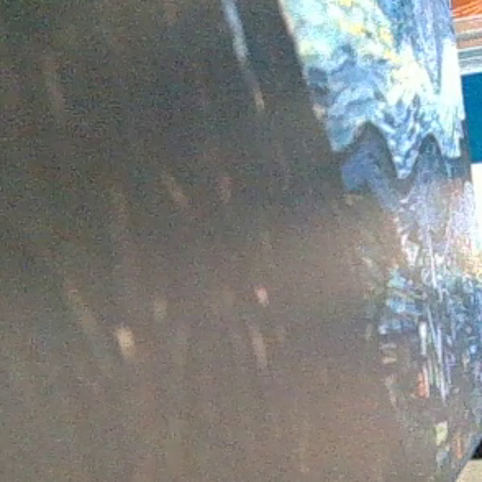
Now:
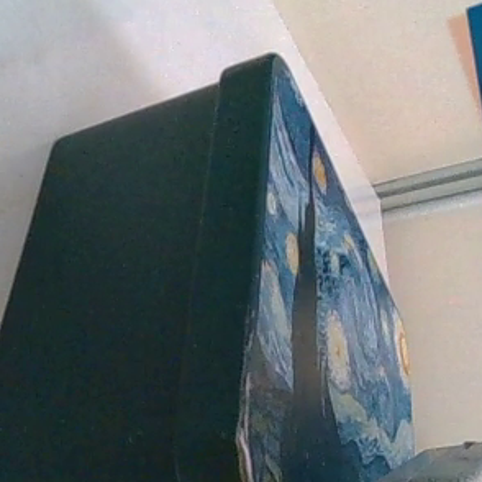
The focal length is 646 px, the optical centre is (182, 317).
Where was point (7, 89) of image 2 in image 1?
out of view
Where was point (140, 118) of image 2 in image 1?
out of view
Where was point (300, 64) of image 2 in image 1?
out of view
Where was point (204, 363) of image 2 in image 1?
out of view
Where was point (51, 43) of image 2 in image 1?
out of view
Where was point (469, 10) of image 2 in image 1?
out of view
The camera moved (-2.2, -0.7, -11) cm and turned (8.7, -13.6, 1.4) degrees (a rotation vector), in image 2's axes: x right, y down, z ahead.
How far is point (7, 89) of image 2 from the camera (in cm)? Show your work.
Match in image 1: out of view, so can't triangulate
Estimated depth ≈ 19.1 cm
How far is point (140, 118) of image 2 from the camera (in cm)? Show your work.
Match in image 1: out of view, so can't triangulate
Estimated depth ≈ 19.2 cm
